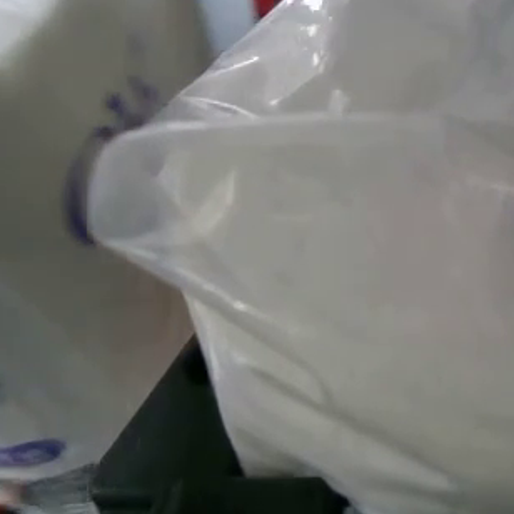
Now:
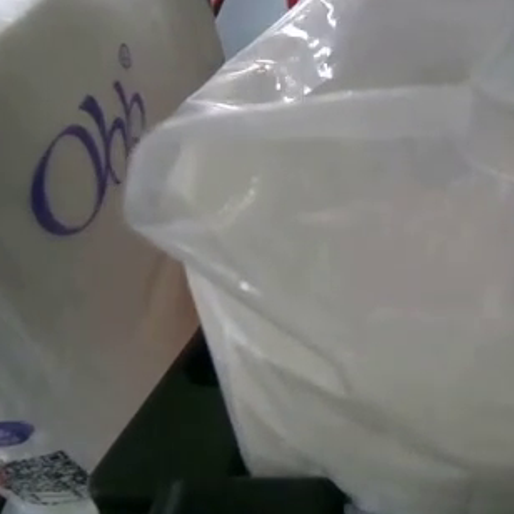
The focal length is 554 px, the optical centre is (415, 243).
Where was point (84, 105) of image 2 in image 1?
[110, 104]
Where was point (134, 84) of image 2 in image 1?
[144, 77]
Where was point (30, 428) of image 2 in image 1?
[62, 444]
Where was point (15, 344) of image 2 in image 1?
[51, 363]
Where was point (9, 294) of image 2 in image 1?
[45, 312]
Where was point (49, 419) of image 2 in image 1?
[82, 434]
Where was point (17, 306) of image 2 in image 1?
[53, 323]
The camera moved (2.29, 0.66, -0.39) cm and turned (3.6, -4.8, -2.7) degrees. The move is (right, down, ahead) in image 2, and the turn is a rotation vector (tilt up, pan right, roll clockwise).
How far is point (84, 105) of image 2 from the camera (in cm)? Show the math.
Same point in image 1: (110, 104)
Lens distortion: small
Corrected for the turn = (110, 104) rotated by (-3.6, 4.8, 2.7) degrees = (177, 133)
Disparity in x = 177 - 84 = 93 px
Pixels from centre = 177 - 415 = -238 px
Depth = (focal length · move right - pixels from centre · move ahead) / disparity = (554 · 2.29 - (-238) · (-0.39)) / 93 = (1268.66 - 92.82) / 93 = 1175.84 / 93 = 12.6 cm
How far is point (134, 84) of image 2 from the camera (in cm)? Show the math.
Same point in image 1: (144, 77)
Lens distortion: small
Corrected for the turn = (144, 77) rotated by (-3.6, 4.8, 2.7) degrees = (210, 109)
Disparity in x = 210 - 134 = 76 px
Pixels from centre = 210 - 415 = -205 px
Depth = (focal length · move right - pixels from centre · move ahead) / disparity = (554 · 2.29 - (-205) · (-0.39)) / 76 = (1268.66 - 79.95) / 76 = 1188.71 / 76 = 15.6 cm
